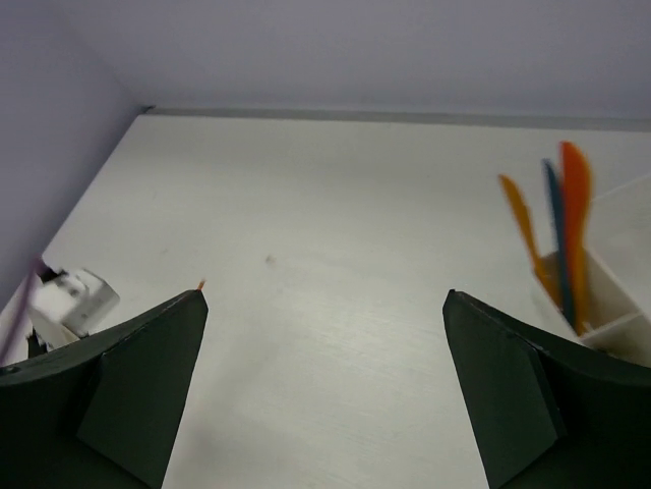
Say how far the tool tip is from the dark blue utensil at column 554, row 191.
Answer: 20.8 centimeters
What's the forward offset of the orange utensil at column 577, row 172 from the fingertips along the tool axis?
Answer: 12.2 centimeters
If I wanted my jaws lined up with the orange utensil at column 577, row 172, how far would I slide sideways?
Answer: right: 16.4 centimeters
